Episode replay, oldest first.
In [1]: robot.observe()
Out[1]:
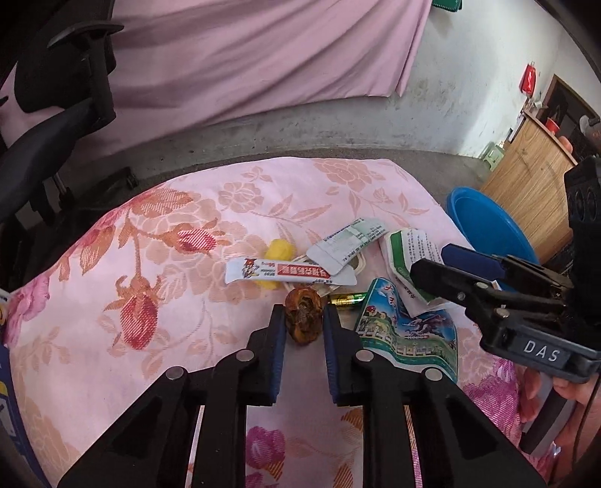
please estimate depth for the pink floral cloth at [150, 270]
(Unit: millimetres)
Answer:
119
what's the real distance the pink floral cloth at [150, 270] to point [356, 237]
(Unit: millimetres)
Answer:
134
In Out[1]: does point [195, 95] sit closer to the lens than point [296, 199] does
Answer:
no
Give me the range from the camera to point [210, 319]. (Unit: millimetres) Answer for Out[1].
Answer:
112
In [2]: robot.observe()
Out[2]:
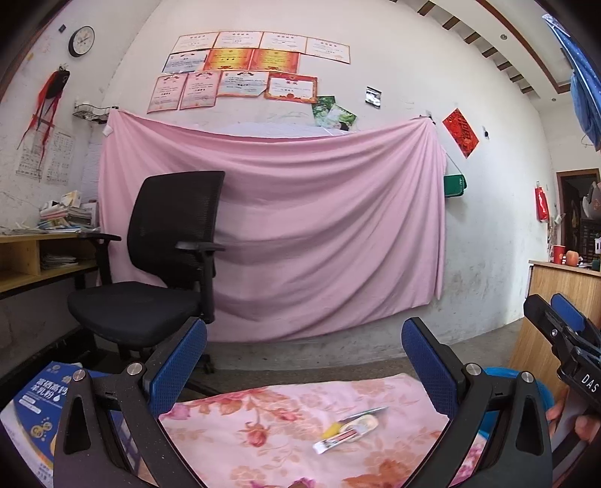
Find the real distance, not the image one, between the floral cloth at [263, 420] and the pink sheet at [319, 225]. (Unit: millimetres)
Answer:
875
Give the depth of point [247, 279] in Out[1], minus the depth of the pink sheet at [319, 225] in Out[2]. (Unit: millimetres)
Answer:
-917
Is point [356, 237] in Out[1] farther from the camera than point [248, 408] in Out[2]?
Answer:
no
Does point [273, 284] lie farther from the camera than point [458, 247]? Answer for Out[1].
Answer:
no
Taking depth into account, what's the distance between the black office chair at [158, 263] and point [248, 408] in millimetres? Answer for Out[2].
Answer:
788
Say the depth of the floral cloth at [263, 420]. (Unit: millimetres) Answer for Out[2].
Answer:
247
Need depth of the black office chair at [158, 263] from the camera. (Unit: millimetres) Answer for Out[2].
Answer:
830
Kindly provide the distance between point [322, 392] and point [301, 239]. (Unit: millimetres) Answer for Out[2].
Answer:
762
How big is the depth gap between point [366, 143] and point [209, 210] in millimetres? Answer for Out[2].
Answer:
265
